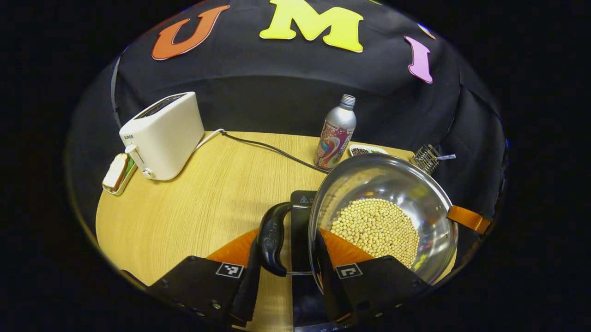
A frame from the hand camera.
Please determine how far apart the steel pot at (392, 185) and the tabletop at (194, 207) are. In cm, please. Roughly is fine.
Roughly 35 centimetres.
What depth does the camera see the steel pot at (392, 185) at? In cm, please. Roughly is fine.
Roughly 21 centimetres.
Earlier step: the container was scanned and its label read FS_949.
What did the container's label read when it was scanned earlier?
FS_949
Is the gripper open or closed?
Open
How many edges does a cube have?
Twelve
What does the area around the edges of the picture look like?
The corners are black, because the wide-angle lens gives a rounded view.
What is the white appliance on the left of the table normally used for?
Toasting bread
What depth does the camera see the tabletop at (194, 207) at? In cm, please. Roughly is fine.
Roughly 22 centimetres.
